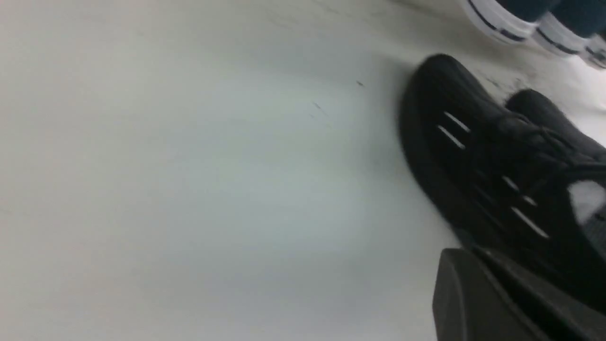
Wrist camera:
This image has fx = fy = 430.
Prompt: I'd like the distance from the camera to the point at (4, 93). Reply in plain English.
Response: Looks like 0.235 meters.

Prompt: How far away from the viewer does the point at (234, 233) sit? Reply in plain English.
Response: Around 0.250 meters.

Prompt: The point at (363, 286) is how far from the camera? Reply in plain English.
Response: The point at (363, 286) sits about 0.267 meters away.

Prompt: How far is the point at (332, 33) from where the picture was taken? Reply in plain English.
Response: It's 0.399 meters away.

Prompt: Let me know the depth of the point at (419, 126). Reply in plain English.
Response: It's 0.355 meters away.

